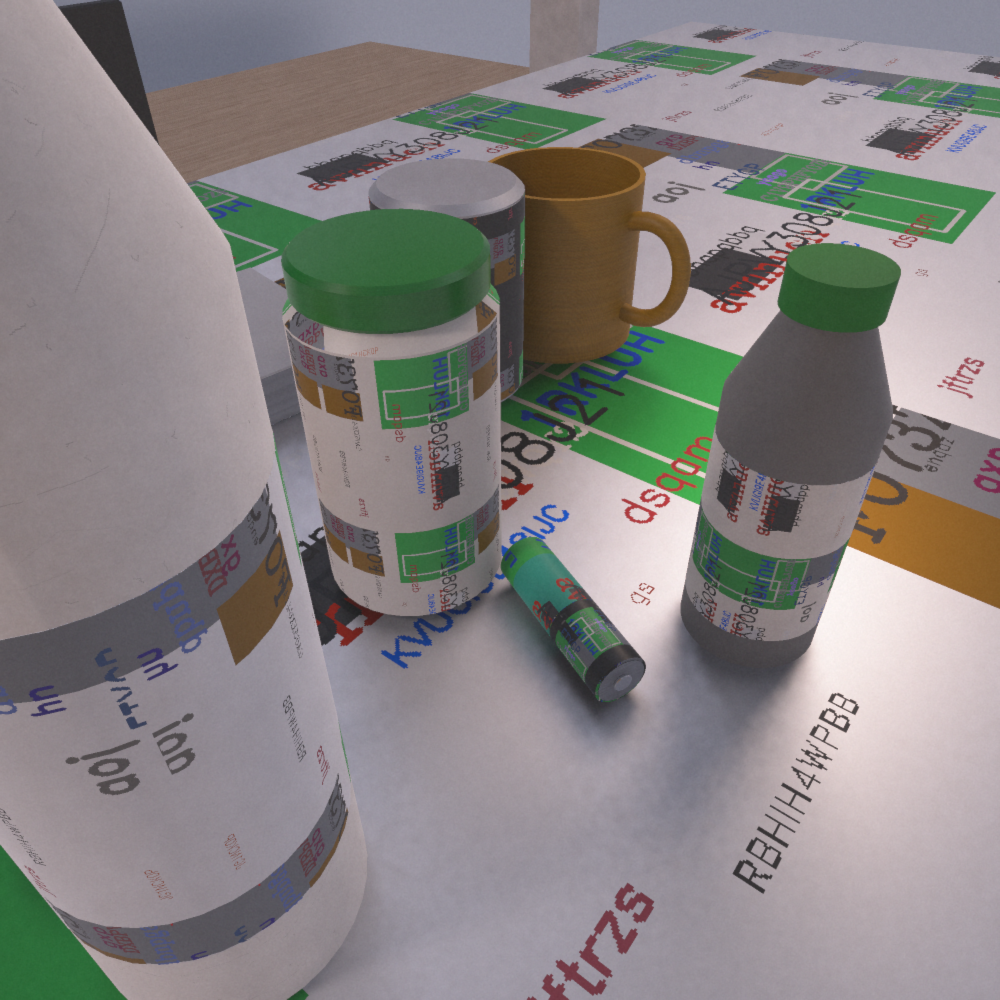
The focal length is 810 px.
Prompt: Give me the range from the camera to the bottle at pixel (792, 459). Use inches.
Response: 9.3

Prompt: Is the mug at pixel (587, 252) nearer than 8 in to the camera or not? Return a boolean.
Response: False

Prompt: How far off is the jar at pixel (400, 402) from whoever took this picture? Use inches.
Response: 9.7

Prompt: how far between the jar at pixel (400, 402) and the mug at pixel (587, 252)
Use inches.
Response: 8.6

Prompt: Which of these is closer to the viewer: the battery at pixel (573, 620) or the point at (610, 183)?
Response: battery at pixel (573, 620)

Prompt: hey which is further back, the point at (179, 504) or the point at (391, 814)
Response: point at (391, 814)

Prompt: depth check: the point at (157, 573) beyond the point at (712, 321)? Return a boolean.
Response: False

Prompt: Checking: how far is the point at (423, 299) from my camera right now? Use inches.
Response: 9.1

